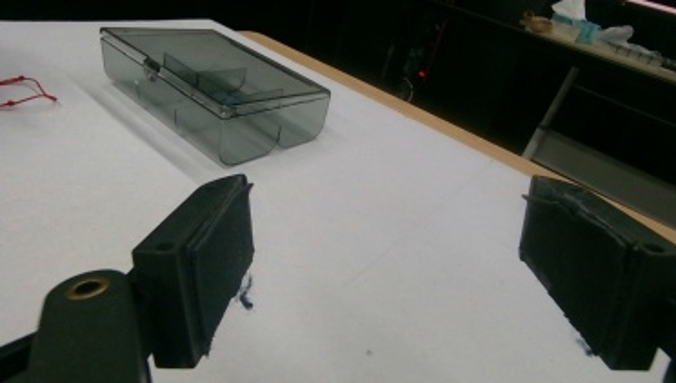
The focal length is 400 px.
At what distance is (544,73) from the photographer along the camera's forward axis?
1485 mm

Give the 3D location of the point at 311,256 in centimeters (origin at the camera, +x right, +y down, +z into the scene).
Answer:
(-1.6, 4.2, 25.4)

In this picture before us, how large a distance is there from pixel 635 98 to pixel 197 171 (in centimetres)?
160.7

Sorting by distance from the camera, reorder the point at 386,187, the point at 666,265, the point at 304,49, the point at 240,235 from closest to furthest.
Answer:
the point at 666,265, the point at 240,235, the point at 386,187, the point at 304,49

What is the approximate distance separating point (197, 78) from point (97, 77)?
0.475 ft

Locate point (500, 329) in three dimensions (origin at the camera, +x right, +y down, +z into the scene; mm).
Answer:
(99, 84, 235)

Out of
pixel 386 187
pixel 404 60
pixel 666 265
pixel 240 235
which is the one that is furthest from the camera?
pixel 404 60

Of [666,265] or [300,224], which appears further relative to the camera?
[300,224]

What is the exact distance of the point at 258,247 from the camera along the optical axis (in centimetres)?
25.0

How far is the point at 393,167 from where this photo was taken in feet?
1.229

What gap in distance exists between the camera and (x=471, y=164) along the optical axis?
1.378 feet

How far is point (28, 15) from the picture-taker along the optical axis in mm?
824

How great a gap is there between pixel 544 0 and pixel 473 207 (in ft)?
4.651

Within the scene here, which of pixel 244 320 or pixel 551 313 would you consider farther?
pixel 551 313

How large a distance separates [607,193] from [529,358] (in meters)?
1.612

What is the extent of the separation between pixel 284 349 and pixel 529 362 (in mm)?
139

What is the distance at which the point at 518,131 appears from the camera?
162.3cm

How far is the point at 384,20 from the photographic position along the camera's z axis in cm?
159.8

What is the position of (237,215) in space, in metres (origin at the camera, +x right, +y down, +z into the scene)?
(-0.023, 0.005, 0.090)

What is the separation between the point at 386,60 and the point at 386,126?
1.495 meters

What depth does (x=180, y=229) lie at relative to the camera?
73 millimetres

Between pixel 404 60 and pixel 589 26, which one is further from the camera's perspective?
pixel 404 60

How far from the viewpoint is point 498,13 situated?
1549mm
